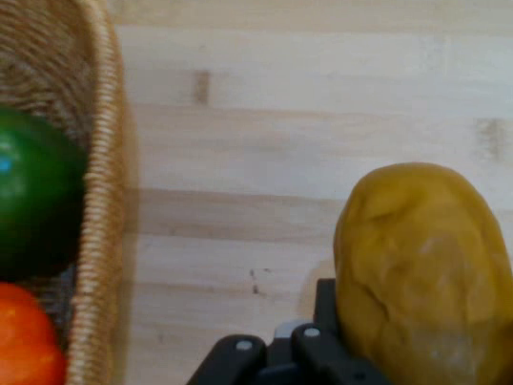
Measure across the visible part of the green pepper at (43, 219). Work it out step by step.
Physical size: about 6.7 cm
Edge pixels: (43, 120), (43, 275)
Apparent size = 275 - 120 = 155 px
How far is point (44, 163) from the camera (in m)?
0.220
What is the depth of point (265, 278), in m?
0.276
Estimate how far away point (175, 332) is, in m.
0.271
